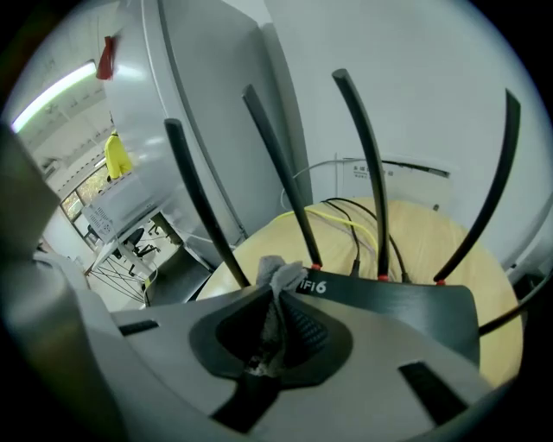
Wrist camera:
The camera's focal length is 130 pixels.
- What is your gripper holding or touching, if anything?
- A bunched grey cloth
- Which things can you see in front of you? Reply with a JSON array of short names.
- ["router with antennas", "wooden table", "grey cloth", "cables", "grey cabinet", "ceiling light"]
- Give me the range from the camera to point (296, 205). Roughly is fine.
- It's roughly 114 millimetres from the lens.
- Estimate depth: point (314, 127). Roughly is fine.
- Estimated at 324 millimetres.
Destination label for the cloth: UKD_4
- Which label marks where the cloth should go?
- The cloth should go to the place labelled UKD_4.
- Check whether the distance from the camera to the bunched grey cloth at (278, 275) exceeds 83 millimetres. Return a boolean.
- True
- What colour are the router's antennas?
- Black
